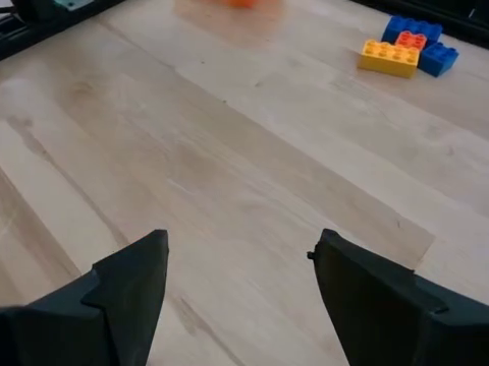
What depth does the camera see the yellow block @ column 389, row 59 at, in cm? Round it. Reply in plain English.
The distance from the camera to the yellow block @ column 389, row 59 comes out to 39 centimeters.
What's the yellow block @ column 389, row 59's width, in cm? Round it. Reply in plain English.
The yellow block @ column 389, row 59 is approximately 3 centimeters in width.
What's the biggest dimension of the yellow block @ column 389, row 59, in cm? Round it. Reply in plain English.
In the real world, the longest dimension of the yellow block @ column 389, row 59 is about 6 centimeters.
